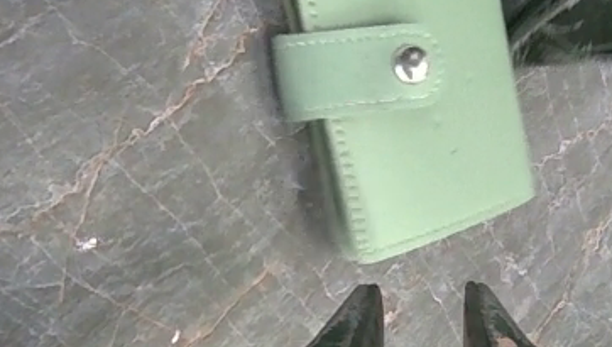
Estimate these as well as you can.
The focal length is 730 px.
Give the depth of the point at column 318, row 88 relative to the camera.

18.7 cm

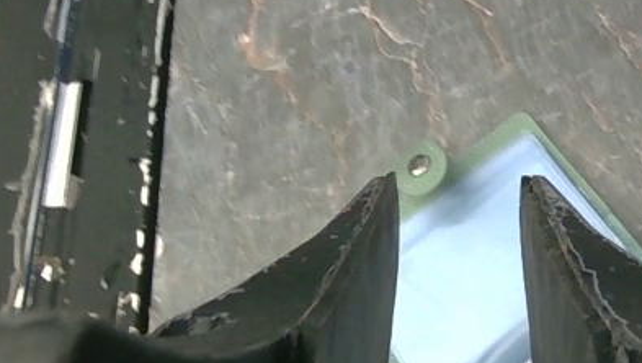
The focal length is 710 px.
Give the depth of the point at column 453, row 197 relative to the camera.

28.8 cm

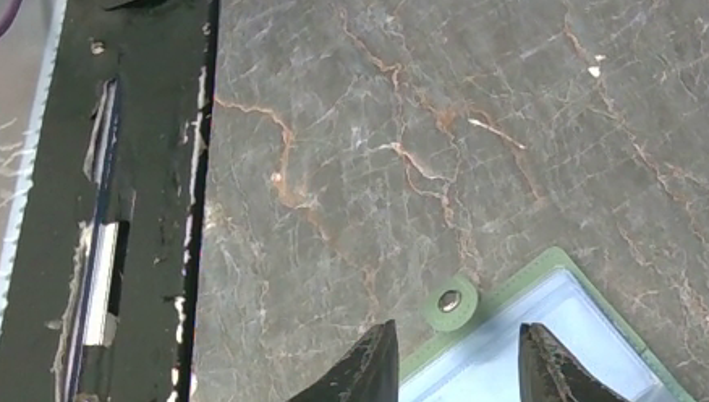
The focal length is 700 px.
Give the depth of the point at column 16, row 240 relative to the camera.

42.7 cm

